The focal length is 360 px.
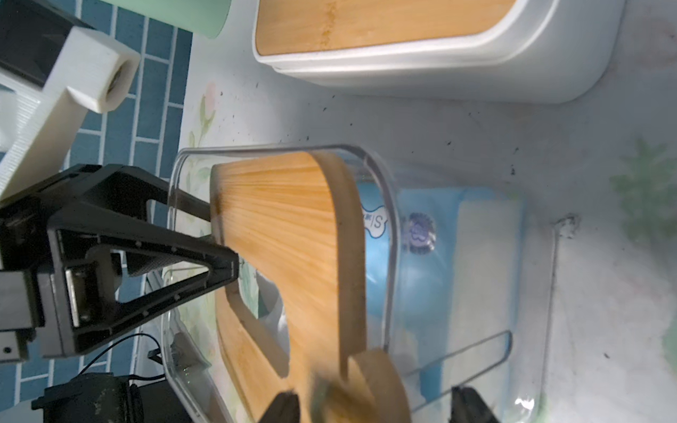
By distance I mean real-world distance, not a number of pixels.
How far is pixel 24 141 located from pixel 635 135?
0.25 m

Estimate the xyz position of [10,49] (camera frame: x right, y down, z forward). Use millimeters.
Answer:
(-135, -63, 158)

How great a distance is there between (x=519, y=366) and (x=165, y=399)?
413 mm

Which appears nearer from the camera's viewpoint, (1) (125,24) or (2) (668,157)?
(2) (668,157)

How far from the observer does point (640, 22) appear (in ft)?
0.42

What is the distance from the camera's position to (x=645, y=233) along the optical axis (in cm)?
12.7

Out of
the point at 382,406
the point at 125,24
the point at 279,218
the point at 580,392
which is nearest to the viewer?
the point at 382,406

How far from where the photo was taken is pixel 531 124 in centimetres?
16.0

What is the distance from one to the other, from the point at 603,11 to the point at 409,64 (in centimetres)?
7.0

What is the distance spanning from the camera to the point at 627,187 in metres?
0.13

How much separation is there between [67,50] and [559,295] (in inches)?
9.17

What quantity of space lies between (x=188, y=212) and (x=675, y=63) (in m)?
0.24

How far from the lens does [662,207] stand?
12.3 cm

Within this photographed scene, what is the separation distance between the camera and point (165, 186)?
230 millimetres

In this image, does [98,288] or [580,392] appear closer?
[580,392]

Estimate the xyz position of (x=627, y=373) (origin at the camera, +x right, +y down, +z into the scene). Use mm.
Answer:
(111, 58, 131)

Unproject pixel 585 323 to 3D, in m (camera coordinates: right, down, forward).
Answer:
(0.102, 0.043, 0.142)

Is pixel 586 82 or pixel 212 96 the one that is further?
pixel 212 96

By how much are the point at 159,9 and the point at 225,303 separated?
0.37 metres

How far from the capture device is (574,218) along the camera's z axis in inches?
5.72

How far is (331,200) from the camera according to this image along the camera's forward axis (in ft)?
0.28

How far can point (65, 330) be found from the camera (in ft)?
0.56

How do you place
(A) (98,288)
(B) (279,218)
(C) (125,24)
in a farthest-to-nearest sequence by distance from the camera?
1. (C) (125,24)
2. (A) (98,288)
3. (B) (279,218)
